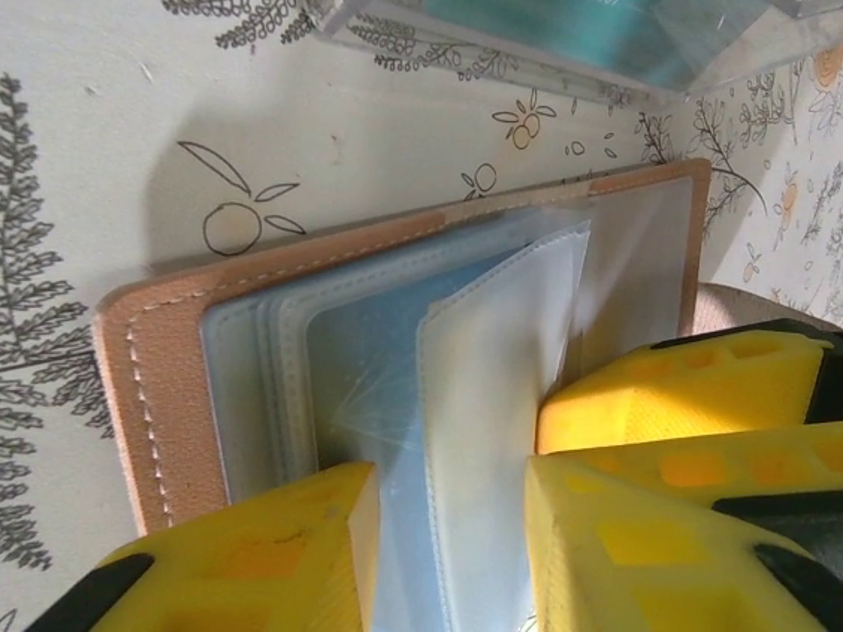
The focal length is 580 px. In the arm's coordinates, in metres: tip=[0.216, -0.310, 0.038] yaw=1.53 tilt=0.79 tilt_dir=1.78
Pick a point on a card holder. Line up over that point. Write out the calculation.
Card holder: at (145, 378)
Spot straight below the gripper: (393, 450)
Error right in the image ≈ -0.038 m
Error up in the image ≈ 0.025 m
Image right, in the arm's axes = (cos(yaw), sin(yaw)) = (cos(1.53), sin(1.53)) = (0.041, 0.999)
Image up, in the arm's axes = (-sin(yaw), cos(yaw)) = (-0.999, 0.041)
Move = error right × image right + error up × image up = -0.038 × (0.041, 0.999) + 0.025 × (-0.999, 0.041) = (-0.027, -0.037) m
Goal = tip + move = (0.216, -0.310) + (-0.027, -0.037) = (0.189, -0.347) m
Length of the move = √((-0.027)² + (-0.037)²) = 0.046 m
Already lined up (within 0.02 m)? 0.046 ≥ 0.02, so no
